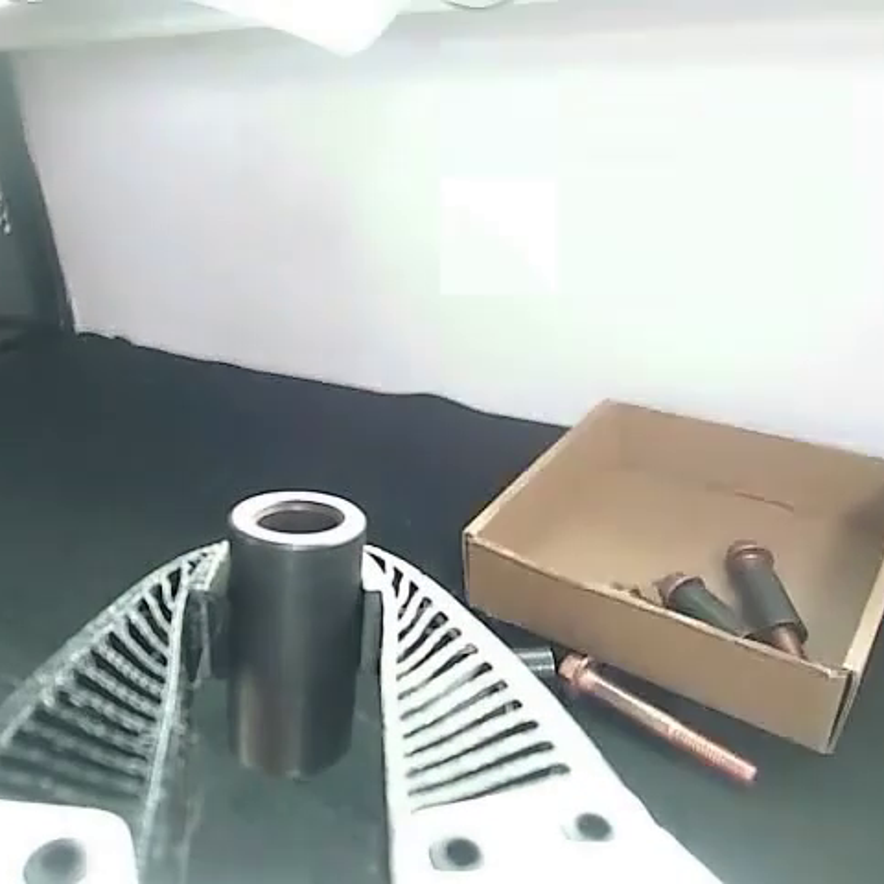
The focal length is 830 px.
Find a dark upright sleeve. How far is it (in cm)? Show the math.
Position in the image: (297, 634)
Opposite edges: (292, 776), (299, 492)
Apparent size = √((299 − 292)² + (776 − 492)²) = 284 px
Real size ≈ 4.3 cm
Distance = focal length × real size ÷ apparent size = 830 × 4.3 ÷ 284 = 12.6 cm
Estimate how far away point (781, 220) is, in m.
0.40
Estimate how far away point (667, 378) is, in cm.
46.9
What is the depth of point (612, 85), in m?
0.42
